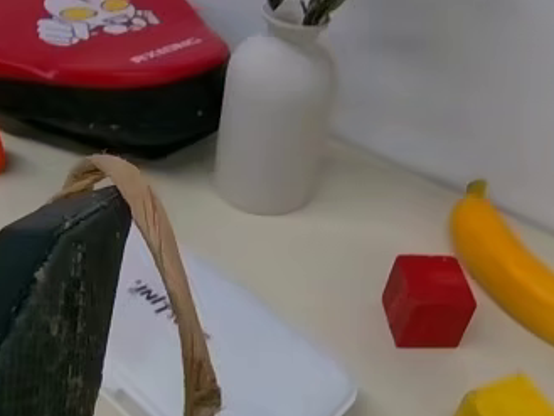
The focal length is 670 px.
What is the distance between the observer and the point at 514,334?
45.2cm

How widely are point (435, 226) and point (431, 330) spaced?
0.440 feet

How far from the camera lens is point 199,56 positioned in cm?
49.1

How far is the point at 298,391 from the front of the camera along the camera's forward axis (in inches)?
13.56

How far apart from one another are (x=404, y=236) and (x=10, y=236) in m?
0.457

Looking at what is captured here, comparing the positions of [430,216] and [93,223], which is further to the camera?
[430,216]

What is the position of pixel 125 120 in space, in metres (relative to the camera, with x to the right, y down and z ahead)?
(-0.108, -0.063, 0.474)

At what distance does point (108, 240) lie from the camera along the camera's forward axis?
0.091 meters

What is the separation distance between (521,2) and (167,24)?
11.19 inches

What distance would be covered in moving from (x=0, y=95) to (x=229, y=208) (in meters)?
0.190

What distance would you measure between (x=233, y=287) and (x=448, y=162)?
260mm

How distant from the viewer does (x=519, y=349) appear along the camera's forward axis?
1.446ft

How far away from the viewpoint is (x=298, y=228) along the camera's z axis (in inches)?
19.65

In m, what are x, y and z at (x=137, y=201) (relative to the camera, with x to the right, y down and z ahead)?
(-0.021, -0.001, 0.103)

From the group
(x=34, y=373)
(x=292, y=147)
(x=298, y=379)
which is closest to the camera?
(x=34, y=373)

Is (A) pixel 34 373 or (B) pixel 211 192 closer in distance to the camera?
(A) pixel 34 373

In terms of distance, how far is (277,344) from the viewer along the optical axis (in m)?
0.365

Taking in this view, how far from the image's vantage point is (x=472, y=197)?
0.512 meters

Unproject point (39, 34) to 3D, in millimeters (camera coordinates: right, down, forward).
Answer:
(-184, -135, 507)

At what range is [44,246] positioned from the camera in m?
0.074

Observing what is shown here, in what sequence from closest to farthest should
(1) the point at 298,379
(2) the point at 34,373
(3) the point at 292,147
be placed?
(2) the point at 34,373, (1) the point at 298,379, (3) the point at 292,147

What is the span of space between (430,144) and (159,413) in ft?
1.120

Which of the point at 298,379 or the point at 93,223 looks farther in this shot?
the point at 298,379
